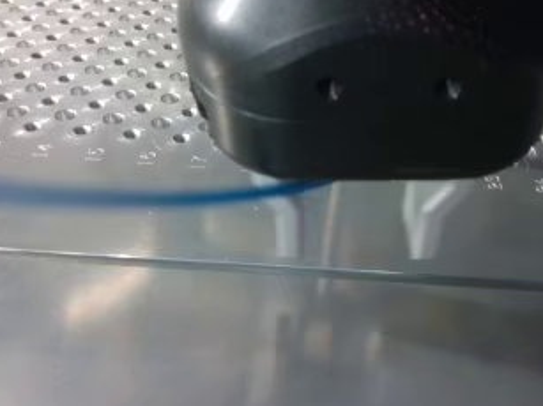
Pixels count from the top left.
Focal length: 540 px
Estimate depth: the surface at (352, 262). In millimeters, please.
The depth is 178 mm.
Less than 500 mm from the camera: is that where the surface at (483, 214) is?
yep
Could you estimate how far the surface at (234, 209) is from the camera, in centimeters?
I'd say 19.7 cm.
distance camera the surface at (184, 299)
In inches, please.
Depth: 6.5 in.
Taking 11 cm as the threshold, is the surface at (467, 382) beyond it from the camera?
yep
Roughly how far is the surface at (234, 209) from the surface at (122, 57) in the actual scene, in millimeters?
I'd say 126 mm.
